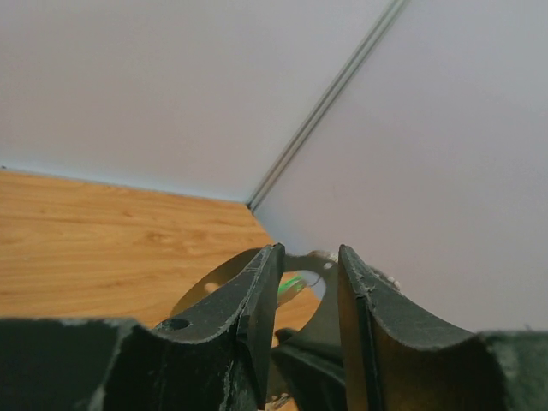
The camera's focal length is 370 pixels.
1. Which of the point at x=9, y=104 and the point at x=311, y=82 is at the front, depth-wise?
point at x=9, y=104
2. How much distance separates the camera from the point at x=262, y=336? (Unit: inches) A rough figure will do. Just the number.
4
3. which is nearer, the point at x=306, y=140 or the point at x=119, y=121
point at x=119, y=121
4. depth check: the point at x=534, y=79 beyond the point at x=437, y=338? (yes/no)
Yes
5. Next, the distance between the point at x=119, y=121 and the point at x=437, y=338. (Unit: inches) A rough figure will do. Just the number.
30
